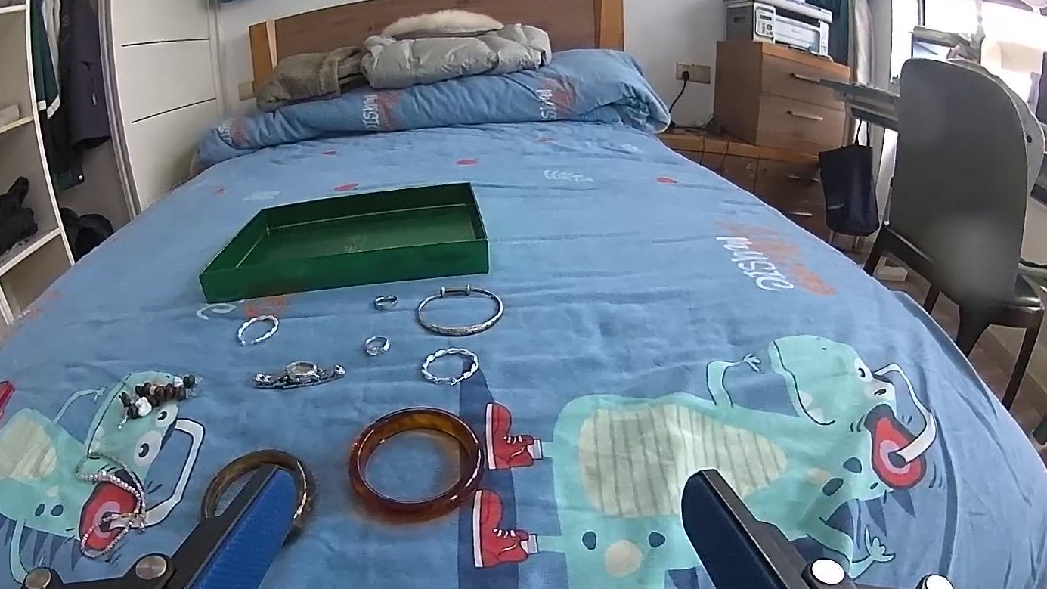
Which is nearer to us in this shot, the jewelry near <404, 420> or the green tray?
Answer: the jewelry
How wide is the jewelry near <404, 420>, so I know how far to open the claw (m)?
Answer: 0.074m
